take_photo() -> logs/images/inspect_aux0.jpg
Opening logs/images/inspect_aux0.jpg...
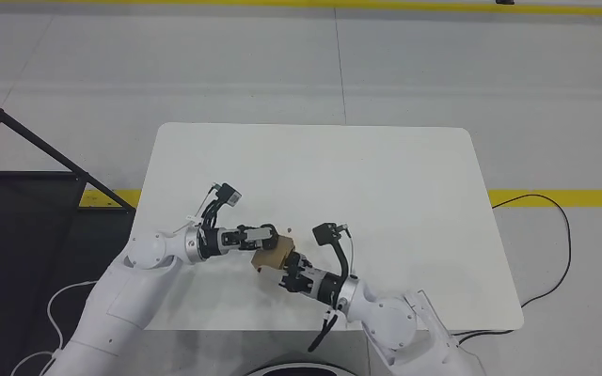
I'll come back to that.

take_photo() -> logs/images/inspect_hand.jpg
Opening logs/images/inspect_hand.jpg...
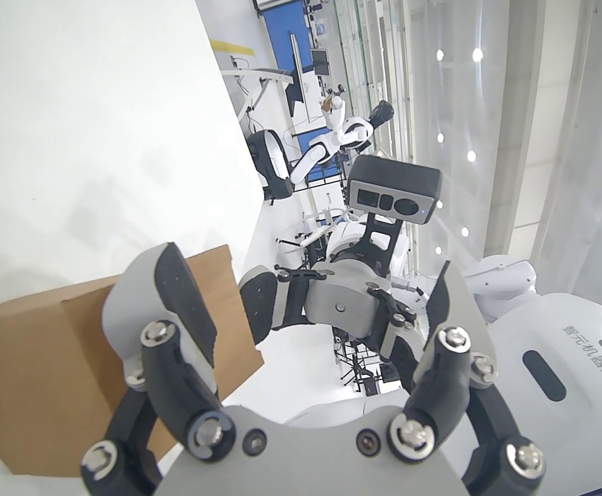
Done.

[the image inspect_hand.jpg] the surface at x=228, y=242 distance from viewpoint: 0.44 m.
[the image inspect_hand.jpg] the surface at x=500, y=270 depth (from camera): 0.50 m.
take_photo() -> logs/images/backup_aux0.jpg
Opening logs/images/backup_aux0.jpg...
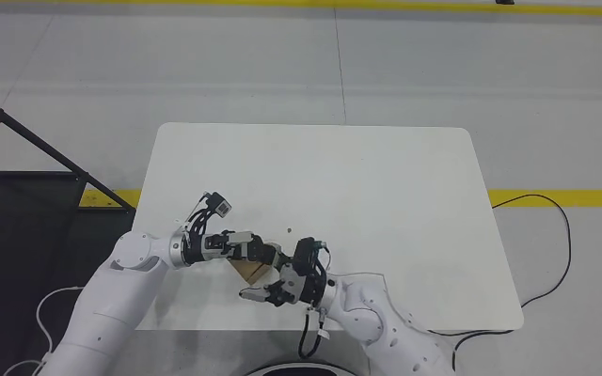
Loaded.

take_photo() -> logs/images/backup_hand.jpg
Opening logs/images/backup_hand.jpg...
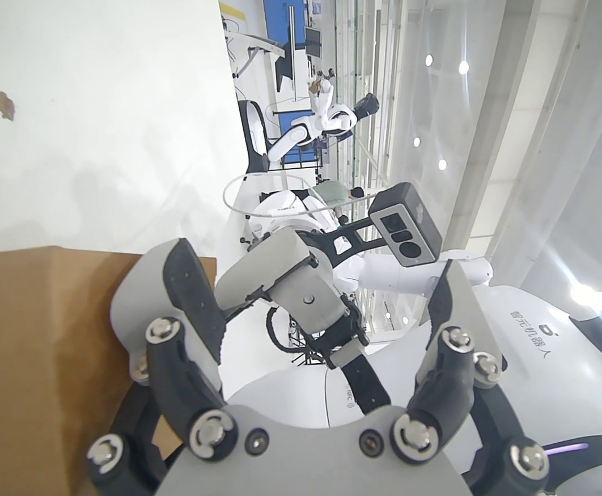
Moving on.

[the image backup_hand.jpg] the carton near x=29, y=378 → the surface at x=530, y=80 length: 5.61 m.
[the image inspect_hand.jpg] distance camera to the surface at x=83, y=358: 0.09 m.
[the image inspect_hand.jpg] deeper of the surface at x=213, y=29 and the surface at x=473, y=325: The surface at x=213, y=29.
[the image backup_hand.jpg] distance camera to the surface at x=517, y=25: 3.61 m.
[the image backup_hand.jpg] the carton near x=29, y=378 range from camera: 0.06 m.
